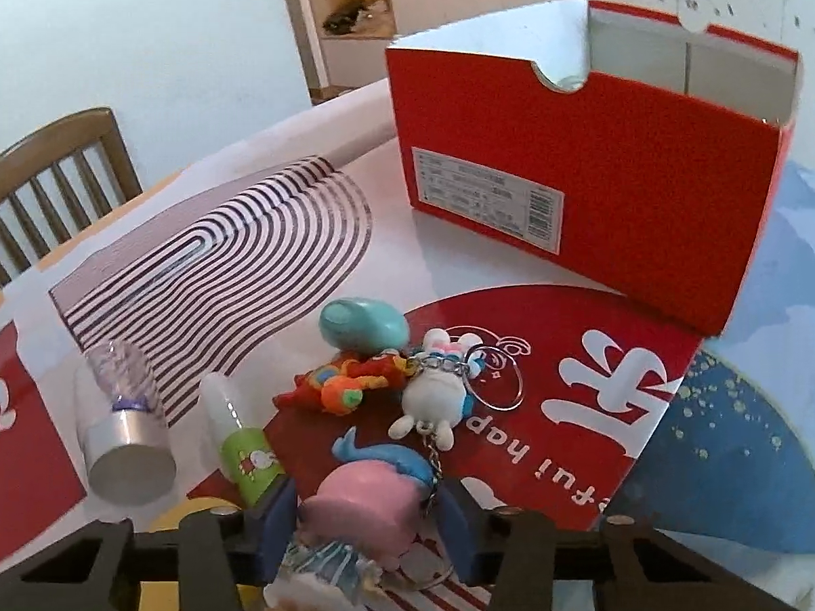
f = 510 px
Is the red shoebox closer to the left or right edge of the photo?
right

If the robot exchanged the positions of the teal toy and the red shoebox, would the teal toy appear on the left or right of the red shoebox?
right

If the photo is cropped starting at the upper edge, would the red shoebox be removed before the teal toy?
yes

